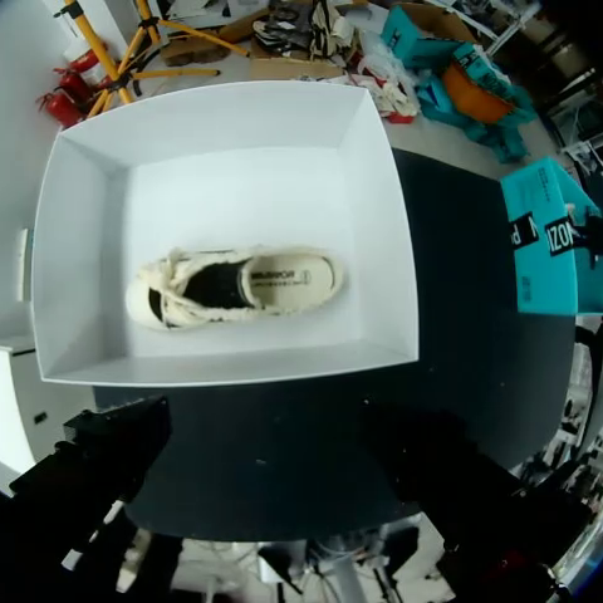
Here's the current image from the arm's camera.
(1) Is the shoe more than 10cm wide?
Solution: no
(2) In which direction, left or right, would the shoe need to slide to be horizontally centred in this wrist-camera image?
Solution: right
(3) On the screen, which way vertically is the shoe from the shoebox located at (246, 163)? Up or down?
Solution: down
